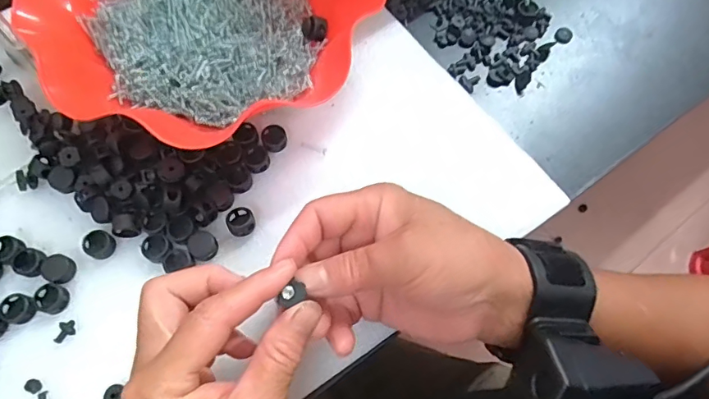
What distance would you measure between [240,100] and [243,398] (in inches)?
7.88

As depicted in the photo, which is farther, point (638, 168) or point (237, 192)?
point (638, 168)

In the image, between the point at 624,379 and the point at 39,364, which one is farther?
the point at 39,364

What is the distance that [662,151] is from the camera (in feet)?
3.954

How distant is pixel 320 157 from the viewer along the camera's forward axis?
0.333 metres

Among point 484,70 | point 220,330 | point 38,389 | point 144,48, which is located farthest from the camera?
point 484,70

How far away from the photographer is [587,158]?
13.33 inches

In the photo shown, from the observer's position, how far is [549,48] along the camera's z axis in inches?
14.79

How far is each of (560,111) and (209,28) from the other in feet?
0.859

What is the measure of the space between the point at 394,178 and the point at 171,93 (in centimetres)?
15.8

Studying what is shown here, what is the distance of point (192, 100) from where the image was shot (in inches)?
12.72

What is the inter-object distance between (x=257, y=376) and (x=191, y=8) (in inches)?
10.68

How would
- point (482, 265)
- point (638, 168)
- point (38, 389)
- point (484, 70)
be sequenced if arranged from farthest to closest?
1. point (638, 168)
2. point (484, 70)
3. point (38, 389)
4. point (482, 265)

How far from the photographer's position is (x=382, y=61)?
36.4 cm

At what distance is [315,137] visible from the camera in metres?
0.339

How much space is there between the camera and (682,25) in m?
0.383

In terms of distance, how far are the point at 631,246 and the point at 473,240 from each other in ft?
3.576

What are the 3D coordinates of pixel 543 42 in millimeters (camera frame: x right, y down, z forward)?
(150, -124, 385)

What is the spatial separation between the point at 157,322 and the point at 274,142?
151 mm

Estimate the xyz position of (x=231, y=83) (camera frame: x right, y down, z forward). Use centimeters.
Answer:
(-8.4, -8.0, 33.3)

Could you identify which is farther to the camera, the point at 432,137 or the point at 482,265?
the point at 432,137

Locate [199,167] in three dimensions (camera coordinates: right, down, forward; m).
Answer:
(-0.099, -0.020, 0.312)

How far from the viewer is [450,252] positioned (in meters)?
0.229
